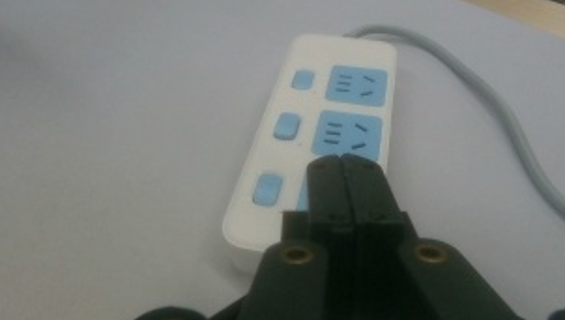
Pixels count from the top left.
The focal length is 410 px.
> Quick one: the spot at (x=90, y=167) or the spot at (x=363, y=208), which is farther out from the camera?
spot at (x=90, y=167)
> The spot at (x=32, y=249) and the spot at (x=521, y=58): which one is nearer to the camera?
spot at (x=32, y=249)
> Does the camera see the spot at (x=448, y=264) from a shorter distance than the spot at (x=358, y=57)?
yes
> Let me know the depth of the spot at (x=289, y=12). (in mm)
354
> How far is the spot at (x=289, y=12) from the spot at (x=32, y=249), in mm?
260
